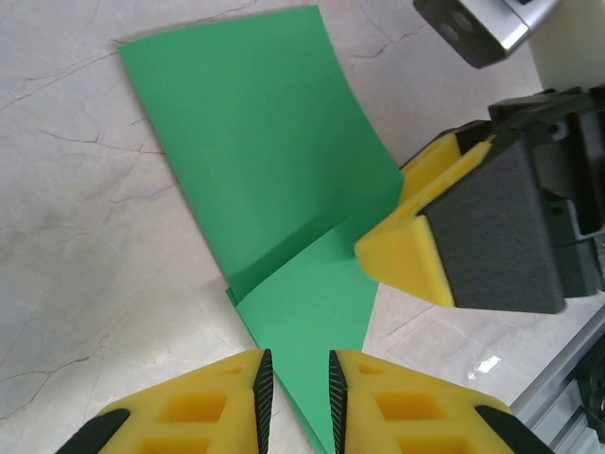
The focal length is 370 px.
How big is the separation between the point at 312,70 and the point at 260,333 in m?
0.123

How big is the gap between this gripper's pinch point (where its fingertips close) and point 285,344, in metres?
0.071

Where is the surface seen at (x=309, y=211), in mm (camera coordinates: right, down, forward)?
(6, -8, 173)

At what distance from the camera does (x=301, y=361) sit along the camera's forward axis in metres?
0.165

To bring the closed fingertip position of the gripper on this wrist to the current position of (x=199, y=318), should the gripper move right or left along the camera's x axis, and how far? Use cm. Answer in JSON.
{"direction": "left", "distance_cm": 3.9}

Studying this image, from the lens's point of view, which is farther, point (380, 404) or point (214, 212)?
point (214, 212)

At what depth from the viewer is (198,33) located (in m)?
0.151

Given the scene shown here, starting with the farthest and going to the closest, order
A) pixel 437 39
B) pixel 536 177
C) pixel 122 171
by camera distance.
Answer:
pixel 437 39 > pixel 122 171 > pixel 536 177

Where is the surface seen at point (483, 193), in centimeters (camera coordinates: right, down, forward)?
(5.8, -1.1, 11.4)

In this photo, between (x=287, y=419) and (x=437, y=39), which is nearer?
(x=287, y=419)

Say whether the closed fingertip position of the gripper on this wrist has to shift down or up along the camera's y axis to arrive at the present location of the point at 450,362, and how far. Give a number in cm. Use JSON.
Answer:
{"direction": "down", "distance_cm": 4.4}

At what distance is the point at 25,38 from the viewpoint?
0.123 m

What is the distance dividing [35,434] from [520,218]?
0.556 feet

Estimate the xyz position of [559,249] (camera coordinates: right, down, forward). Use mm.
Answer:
(86, 7, 121)

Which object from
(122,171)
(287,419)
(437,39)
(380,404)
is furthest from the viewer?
(437,39)

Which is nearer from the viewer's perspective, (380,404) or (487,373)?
(380,404)

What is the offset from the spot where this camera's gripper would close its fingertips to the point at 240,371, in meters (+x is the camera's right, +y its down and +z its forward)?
(-0.012, -0.006, -0.016)

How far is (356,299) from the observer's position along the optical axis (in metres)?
0.174

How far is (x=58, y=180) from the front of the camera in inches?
4.94

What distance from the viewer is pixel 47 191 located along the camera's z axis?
4.88 inches

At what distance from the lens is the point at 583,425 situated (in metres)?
0.289

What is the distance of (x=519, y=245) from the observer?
4.58 inches

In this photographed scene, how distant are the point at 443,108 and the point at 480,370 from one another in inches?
6.43

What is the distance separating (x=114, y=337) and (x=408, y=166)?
150 millimetres

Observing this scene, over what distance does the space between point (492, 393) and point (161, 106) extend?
0.826ft

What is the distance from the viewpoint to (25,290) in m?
0.120

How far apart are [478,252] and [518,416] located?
0.198 meters
